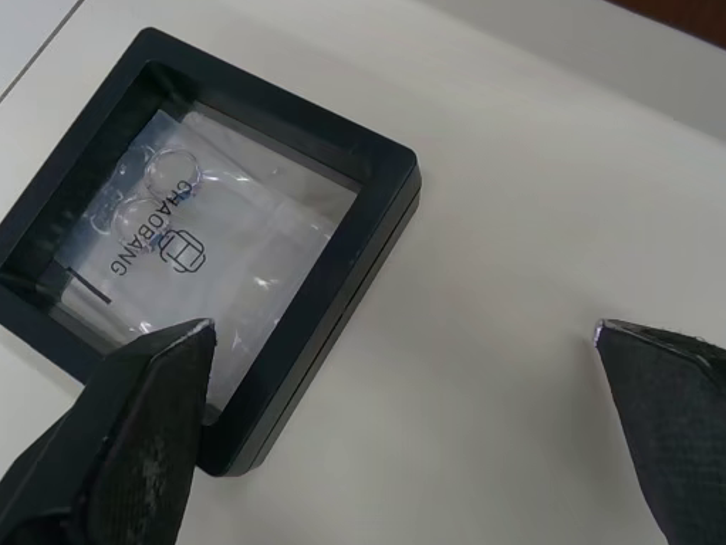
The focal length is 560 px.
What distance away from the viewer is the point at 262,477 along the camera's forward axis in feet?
0.361

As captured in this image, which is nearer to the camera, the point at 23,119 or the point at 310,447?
the point at 310,447

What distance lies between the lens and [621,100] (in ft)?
0.406

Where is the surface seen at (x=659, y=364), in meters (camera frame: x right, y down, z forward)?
(0.043, 0.013, 0.081)

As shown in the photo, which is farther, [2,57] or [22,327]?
[2,57]

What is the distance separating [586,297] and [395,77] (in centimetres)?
6.7

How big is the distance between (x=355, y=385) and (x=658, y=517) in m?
0.057

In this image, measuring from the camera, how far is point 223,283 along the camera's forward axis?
0.372ft

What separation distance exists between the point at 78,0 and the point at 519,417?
0.158 m

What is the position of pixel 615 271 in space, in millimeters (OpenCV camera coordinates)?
(51, 0, 112)

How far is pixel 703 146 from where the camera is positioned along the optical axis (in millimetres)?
118

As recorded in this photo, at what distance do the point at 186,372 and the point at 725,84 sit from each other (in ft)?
0.414

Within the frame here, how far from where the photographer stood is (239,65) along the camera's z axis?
0.140m

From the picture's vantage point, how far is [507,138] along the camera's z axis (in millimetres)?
124

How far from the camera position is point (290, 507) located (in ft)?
0.353

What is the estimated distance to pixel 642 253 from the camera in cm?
11.3

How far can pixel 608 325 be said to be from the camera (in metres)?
0.095

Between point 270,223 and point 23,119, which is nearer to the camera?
point 270,223

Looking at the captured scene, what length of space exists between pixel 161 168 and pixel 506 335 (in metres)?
0.081

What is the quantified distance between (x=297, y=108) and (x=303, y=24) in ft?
0.143

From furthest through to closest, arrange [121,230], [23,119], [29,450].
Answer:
[23,119], [121,230], [29,450]

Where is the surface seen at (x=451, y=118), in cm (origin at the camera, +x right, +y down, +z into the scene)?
(2.0, -3.5, 12.8)

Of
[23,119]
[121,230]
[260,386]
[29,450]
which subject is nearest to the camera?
[29,450]
